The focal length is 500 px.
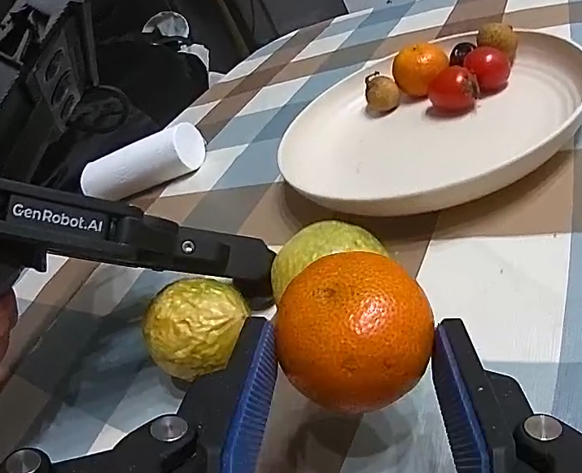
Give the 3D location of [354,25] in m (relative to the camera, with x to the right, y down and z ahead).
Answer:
(0.080, -0.281, 0.623)

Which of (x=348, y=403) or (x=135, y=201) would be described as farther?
(x=135, y=201)

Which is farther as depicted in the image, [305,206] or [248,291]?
[305,206]

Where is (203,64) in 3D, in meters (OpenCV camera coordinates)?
(-0.199, -0.372, 1.042)

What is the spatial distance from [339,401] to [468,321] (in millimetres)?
92

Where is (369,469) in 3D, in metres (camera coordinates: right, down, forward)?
(0.025, 0.081, 0.159)

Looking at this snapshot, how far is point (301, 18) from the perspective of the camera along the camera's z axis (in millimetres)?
2408

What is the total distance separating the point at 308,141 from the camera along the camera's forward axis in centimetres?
34.4

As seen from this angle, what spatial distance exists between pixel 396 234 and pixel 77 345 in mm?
221

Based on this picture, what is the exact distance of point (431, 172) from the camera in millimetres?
278

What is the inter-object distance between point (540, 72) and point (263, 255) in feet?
0.751

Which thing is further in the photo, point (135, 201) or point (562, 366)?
point (135, 201)

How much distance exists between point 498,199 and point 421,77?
0.460 ft

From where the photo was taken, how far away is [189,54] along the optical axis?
1.031 metres

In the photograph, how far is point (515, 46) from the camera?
312mm

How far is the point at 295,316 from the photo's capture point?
0.121 m

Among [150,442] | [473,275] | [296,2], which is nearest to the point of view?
[150,442]

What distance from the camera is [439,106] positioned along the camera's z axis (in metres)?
0.310

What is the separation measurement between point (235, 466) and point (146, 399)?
181mm

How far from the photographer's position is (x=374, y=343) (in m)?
0.112

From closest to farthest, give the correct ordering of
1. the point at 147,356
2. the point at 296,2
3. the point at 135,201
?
the point at 147,356, the point at 135,201, the point at 296,2

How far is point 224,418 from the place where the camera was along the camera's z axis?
3.31 inches

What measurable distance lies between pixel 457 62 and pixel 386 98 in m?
0.059
